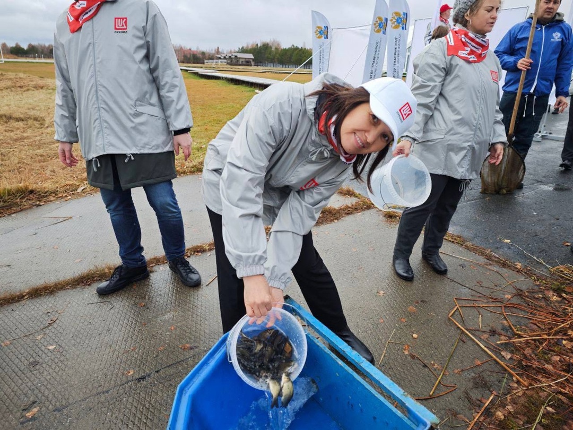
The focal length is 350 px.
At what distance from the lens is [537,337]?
1992 mm

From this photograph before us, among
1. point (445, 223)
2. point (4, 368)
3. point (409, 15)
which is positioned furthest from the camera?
point (409, 15)

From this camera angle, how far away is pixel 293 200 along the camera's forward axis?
1.61m

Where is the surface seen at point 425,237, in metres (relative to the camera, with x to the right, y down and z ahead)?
(1.11, 0.18, 2.78)

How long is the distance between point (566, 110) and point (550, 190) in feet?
27.4

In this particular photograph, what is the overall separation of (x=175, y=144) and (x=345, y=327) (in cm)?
154

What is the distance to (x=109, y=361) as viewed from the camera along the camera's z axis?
1863 mm

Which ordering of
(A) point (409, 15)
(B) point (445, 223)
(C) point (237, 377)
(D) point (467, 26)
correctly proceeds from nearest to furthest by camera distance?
(C) point (237, 377) < (D) point (467, 26) < (B) point (445, 223) < (A) point (409, 15)

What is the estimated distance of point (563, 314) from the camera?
219 centimetres

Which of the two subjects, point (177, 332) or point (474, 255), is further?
point (474, 255)

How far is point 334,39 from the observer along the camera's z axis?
1020 cm

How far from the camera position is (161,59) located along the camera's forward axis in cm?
210

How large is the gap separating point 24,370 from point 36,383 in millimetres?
138

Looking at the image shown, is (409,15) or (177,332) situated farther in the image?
(409,15)

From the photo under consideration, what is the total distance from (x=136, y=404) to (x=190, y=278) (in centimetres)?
93

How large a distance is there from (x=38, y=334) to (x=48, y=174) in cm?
363

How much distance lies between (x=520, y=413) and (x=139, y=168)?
237 centimetres

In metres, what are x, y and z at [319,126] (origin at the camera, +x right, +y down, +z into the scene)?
(0.13, -0.34, 1.34)

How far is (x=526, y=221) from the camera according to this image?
11.3 feet

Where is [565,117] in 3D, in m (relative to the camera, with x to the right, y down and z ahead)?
(7.25, -2.53, 9.05)

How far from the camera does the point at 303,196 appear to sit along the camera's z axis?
1.60 metres

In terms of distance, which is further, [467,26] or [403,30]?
[403,30]

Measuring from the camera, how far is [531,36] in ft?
11.3
